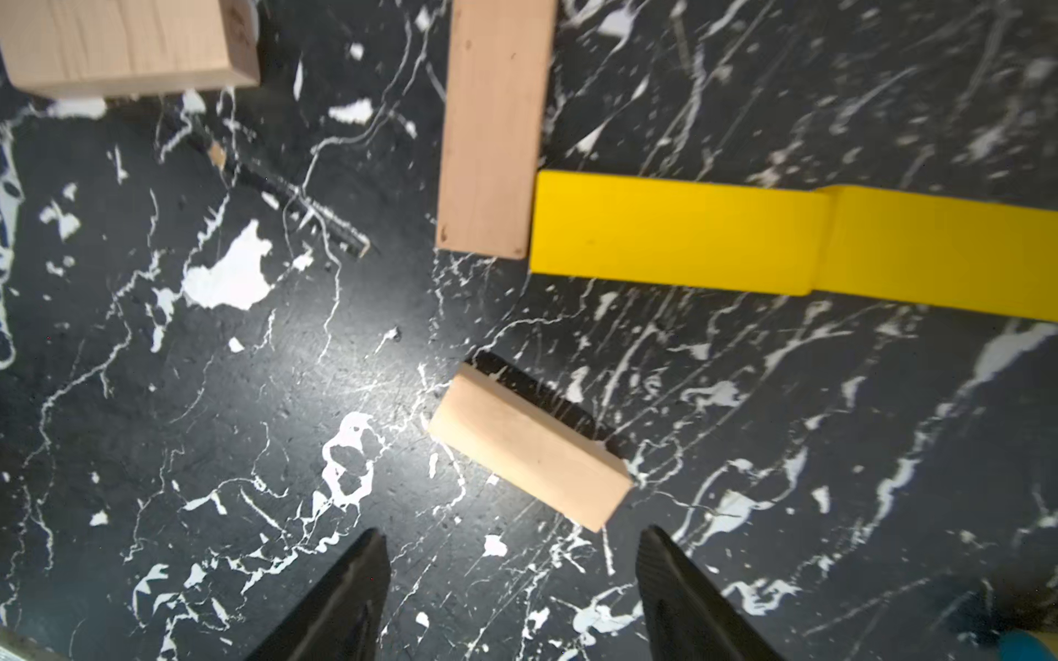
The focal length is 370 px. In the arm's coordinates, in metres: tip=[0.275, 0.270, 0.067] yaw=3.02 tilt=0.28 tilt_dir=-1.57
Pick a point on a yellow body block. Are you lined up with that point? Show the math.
Yellow body block: at (615, 228)
Spot straight below the gripper: (520, 461)
Offset right in the picture ≈ 0.029 m
Offset up in the picture ≈ 0.076 m
Picture right, in the arm's axes = (cos(yaw), sin(yaw)) = (cos(3.02), sin(3.02)) = (-0.993, 0.121)
Picture up, in the arm's axes = (-sin(yaw), cos(yaw)) = (-0.121, -0.993)
Move = offset right × picture right + offset up × picture up = 0.029 × (-0.993, 0.121) + 0.076 × (-0.121, -0.993) = (-0.038, -0.072) m
Target = tip + move = (0.275, 0.270) + (-0.038, -0.072) = (0.237, 0.198) m
Distance to move = √((-0.038)² + (-0.072)²) = 0.081 m
Lined up (within 0.02 m)? 0.081 ≥ 0.02, so no
